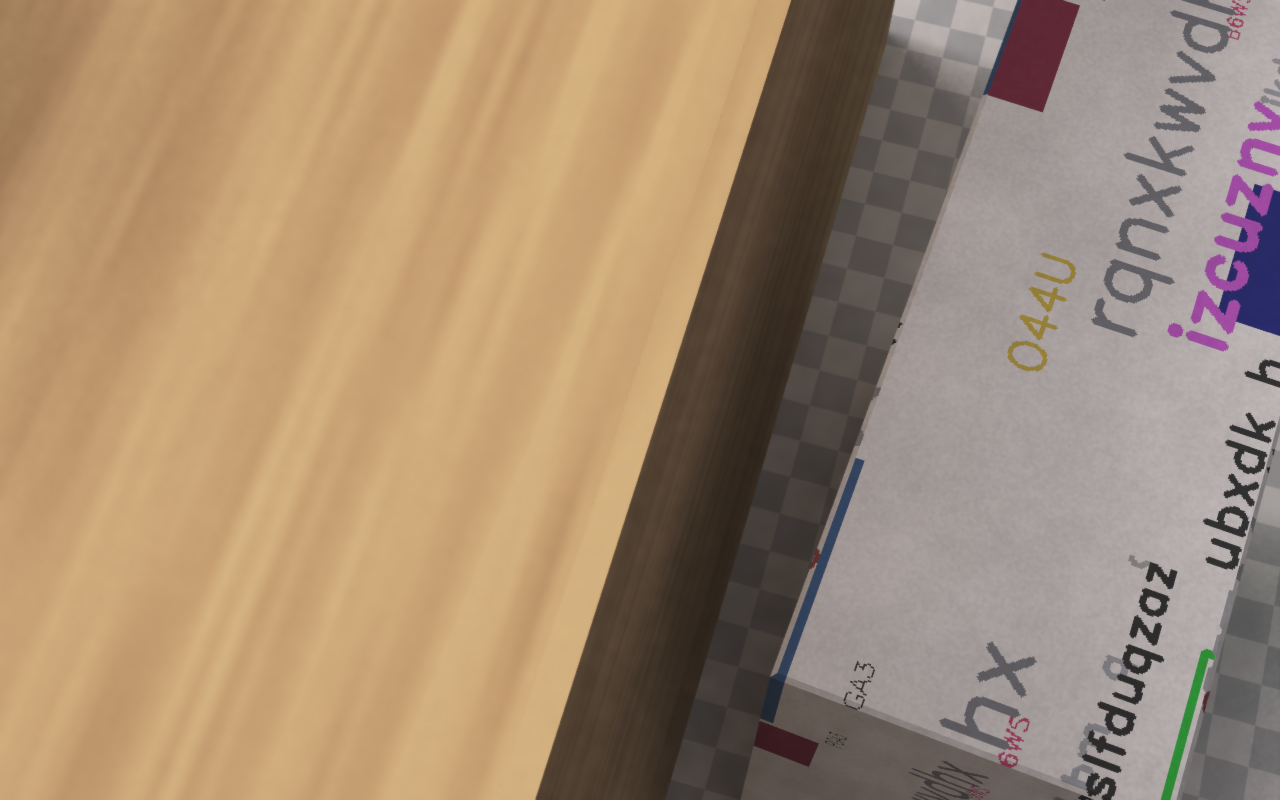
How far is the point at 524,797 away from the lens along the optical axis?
179mm

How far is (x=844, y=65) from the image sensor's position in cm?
36.0

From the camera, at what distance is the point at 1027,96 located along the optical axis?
282 millimetres

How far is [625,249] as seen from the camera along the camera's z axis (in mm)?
203

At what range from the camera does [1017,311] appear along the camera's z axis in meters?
0.267

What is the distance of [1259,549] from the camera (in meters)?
0.476

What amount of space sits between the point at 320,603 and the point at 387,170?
55 millimetres

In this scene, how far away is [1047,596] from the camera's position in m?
0.250

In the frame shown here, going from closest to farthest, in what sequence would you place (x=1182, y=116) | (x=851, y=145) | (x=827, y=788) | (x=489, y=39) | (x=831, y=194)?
(x=489, y=39) < (x=1182, y=116) < (x=827, y=788) < (x=831, y=194) < (x=851, y=145)

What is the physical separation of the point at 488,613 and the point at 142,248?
2.48 inches

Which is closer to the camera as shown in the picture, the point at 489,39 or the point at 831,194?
the point at 489,39

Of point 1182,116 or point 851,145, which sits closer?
point 1182,116

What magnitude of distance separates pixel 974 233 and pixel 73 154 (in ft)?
0.457

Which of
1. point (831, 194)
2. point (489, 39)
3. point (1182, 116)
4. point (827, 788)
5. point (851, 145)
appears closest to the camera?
point (489, 39)

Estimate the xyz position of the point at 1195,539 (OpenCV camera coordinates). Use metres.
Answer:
(0.083, 0.021, 0.253)

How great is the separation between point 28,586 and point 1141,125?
7.42 inches

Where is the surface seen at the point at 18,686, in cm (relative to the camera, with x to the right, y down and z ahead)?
(-6.8, 3.1, 18.5)

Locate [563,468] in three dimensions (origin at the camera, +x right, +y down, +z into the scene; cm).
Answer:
(-0.9, 0.8, 19.3)

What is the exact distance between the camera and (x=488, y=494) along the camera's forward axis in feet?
0.630

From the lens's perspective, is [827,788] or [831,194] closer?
[827,788]

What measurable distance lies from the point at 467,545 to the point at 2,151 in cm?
7.9

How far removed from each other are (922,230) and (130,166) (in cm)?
34.2

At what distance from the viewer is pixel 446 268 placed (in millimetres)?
203
